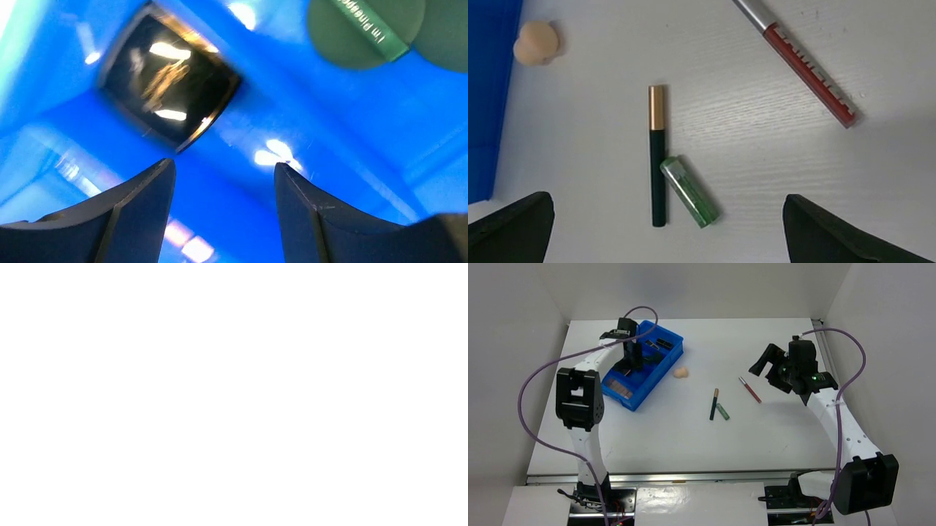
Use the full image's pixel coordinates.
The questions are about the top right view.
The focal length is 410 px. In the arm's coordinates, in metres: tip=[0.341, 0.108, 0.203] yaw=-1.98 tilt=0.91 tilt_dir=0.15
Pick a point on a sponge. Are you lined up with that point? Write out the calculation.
Sponge: pixel (536, 42)
Going straight down, the gripper lands at: (817, 147)
Offset right in the image ~ -0.277 m
Offset up in the image ~ 0.091 m
Image right, in the arm's axes = (cos(yaw), sin(yaw)) = (cos(-1.98), sin(-1.98)) = (-0.398, -0.917)
Image up, in the arm's axes = (-sin(yaw), cos(yaw)) = (0.917, -0.398)
Move = offset right * image right + offset up * image up = -0.277 * (-0.398, -0.917) + 0.091 * (0.917, -0.398) = (0.194, 0.218) m
New position = tip + move = (0.341, 0.108) + (0.194, 0.218) = (0.535, 0.326) m
Distance to move = sqrt(0.194**2 + 0.218**2) = 0.292 m
Lined up (within 0.02 m)? 0.292 >= 0.02, so no
